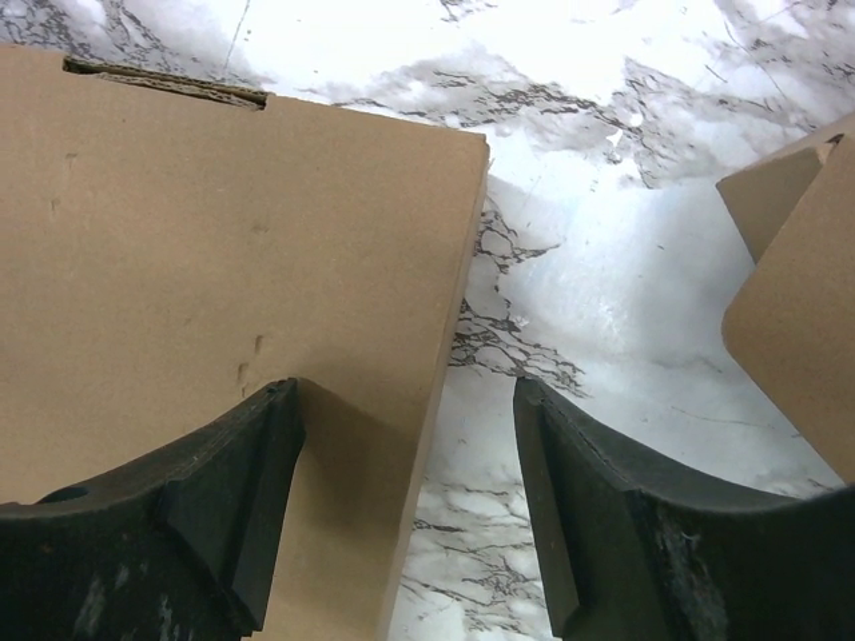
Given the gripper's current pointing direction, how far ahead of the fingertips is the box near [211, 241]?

0.033 m

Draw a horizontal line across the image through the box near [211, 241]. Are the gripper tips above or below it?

below

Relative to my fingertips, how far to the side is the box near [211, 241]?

0.056 m left

